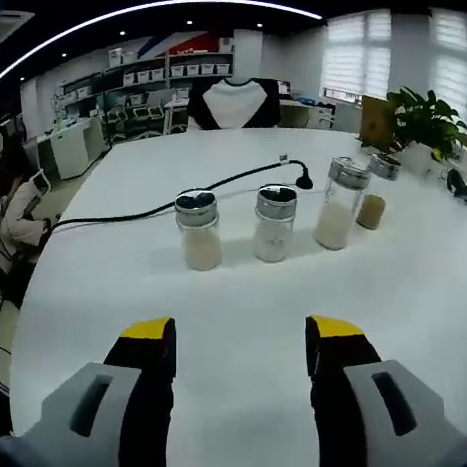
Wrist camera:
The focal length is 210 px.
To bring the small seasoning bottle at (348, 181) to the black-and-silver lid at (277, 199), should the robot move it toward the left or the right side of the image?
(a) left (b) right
(a)

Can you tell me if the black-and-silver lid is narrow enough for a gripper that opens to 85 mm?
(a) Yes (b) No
(a)

